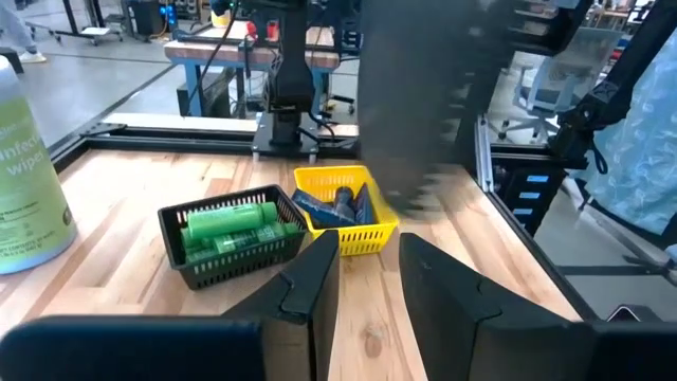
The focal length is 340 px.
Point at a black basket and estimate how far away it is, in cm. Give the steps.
Pixel: (207, 271)
Opposite edges: (168, 252), (300, 215)
Size in the image = √((300 − 168)² + (252 − 215)²) = 137 px
Physical size ≈ 15.3 cm
Distance from the camera = focal length × physical size / size in the image = 340 × 15.3 / 137 = 38.0 cm
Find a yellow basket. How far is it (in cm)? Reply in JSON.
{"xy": [363, 238], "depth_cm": 42.7}
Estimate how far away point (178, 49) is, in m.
1.50
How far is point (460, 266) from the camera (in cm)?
7.9
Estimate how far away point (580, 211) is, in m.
2.25
